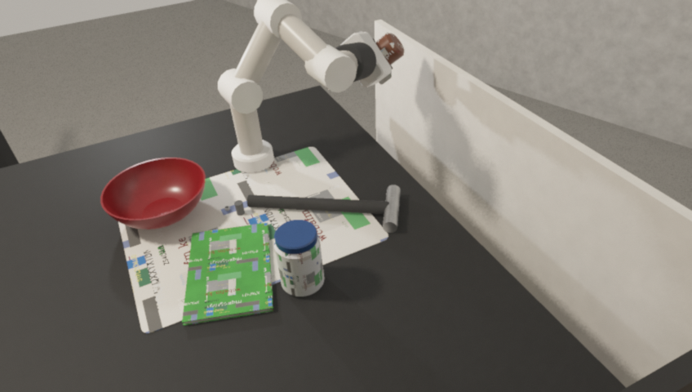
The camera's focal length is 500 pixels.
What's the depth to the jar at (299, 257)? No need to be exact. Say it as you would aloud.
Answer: seventy-six centimetres
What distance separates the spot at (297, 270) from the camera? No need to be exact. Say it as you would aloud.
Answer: seventy-seven centimetres
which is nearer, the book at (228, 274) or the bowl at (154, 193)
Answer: the book
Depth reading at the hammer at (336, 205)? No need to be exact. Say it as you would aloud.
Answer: ninety-six centimetres
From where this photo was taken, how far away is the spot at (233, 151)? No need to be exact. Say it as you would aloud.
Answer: one hundred ten centimetres
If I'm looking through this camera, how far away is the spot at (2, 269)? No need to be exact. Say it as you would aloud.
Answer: ninety centimetres
